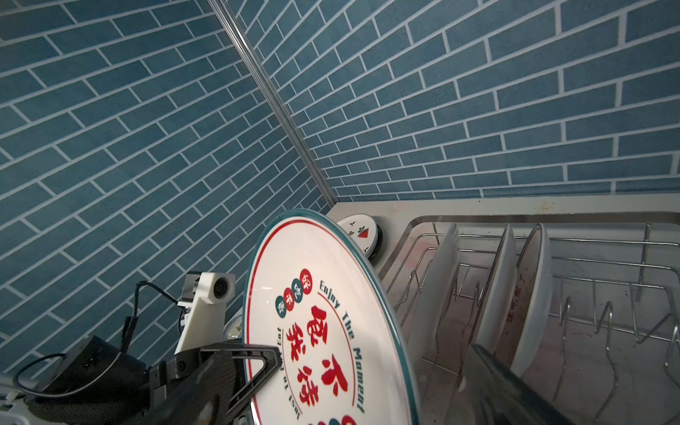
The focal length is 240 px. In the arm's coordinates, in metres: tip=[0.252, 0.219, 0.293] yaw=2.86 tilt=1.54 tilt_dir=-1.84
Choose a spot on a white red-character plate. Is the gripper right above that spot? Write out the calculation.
White red-character plate: at (317, 307)
Going straight down, the gripper lands at: (389, 417)
Gap right in the picture ≈ -0.037 m
Gap up in the picture ≈ 0.067 m
Picture right, in the arm's axes = (cos(yaw), sin(yaw)) = (cos(2.86), sin(2.86)) = (-0.961, 0.278)
Picture up, in the arm's axes = (-sin(yaw), cos(yaw)) = (-0.278, -0.961)
Move = gap right × picture right + gap up × picture up = -0.037 × (-0.961, 0.278) + 0.067 × (-0.278, -0.961) = (0.017, -0.075) m
New position = tip + move = (0.252, 0.219) + (0.017, -0.075) = (0.269, 0.144) m
Distance to move = √(0.017² + (-0.075)²) = 0.077 m
Lined up (within 0.02 m)? 0.077 ≥ 0.02, so no
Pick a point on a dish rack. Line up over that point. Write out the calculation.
Dish rack: at (605, 366)
Going straight down, the gripper lands at: (389, 417)
Gap right in the picture ≈ 0.181 m
Gap up in the picture ≈ 0.098 m
Picture right, in the arm's axes = (cos(yaw), sin(yaw)) = (cos(2.86), sin(2.86)) = (-0.961, 0.278)
Picture up, in the arm's axes = (-sin(yaw), cos(yaw)) = (-0.278, -0.961)
Move = gap right × picture right + gap up × picture up = 0.181 × (-0.961, 0.278) + 0.098 × (-0.278, -0.961) = (-0.201, -0.044) m
New position = tip + move = (0.252, 0.219) + (-0.201, -0.044) = (0.051, 0.175) m
Distance to move = √((-0.201)² + (-0.044)²) = 0.206 m
Lined up already (within 0.02 m)? 0.206 ≥ 0.02, so no
